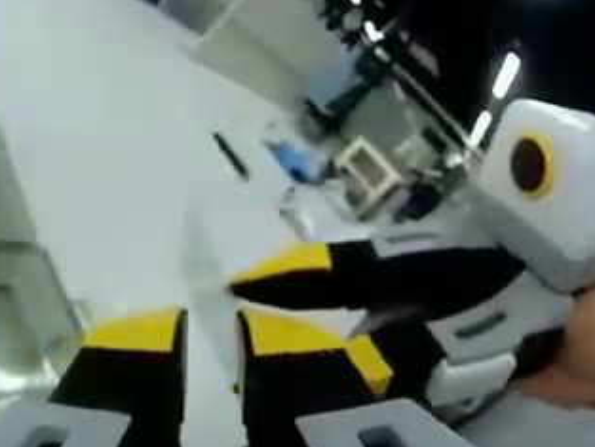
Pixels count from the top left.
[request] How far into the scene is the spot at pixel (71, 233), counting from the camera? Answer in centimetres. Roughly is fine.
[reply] The spot at pixel (71, 233) sits about 31 cm away.
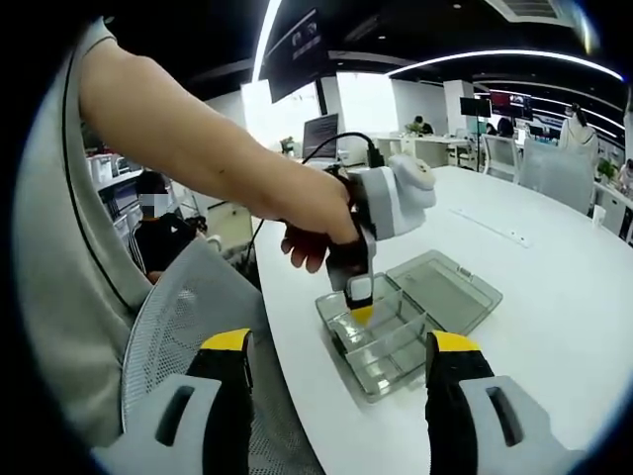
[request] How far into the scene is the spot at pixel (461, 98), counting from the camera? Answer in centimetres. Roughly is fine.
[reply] The spot at pixel (461, 98) sits about 255 cm away.
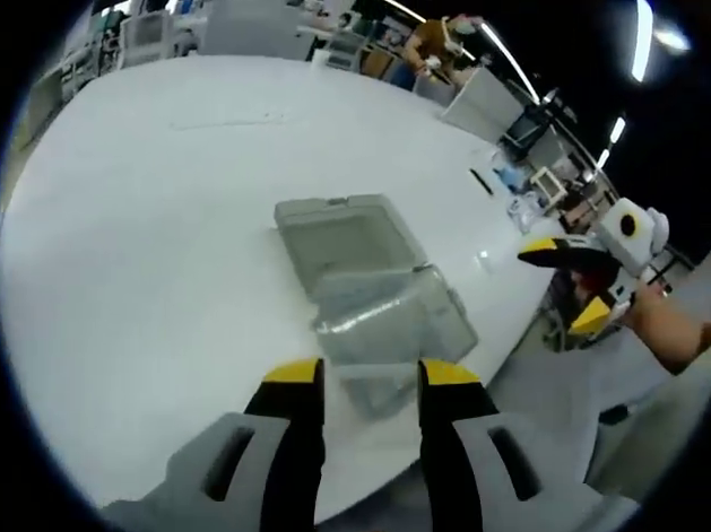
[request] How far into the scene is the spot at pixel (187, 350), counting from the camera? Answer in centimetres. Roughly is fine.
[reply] The spot at pixel (187, 350) sits about 17 cm away.
